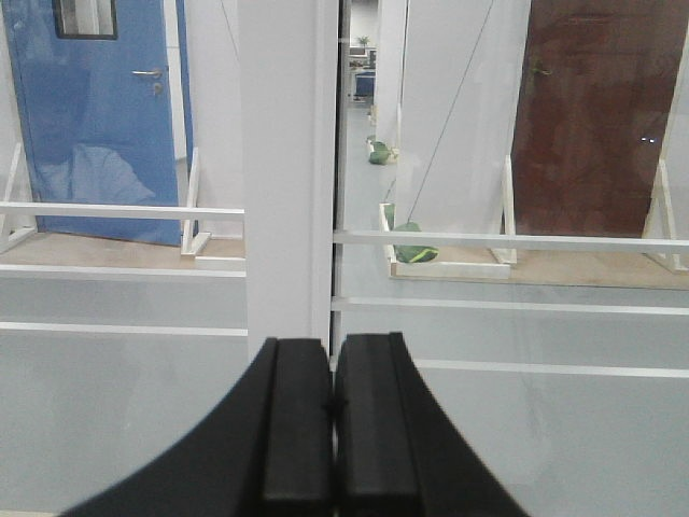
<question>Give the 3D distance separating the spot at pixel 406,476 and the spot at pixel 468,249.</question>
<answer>432 mm</answer>
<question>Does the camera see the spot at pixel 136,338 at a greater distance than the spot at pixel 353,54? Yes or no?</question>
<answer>Yes</answer>
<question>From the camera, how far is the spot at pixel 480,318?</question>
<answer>514 mm</answer>
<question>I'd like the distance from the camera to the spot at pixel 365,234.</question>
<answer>492 mm</answer>
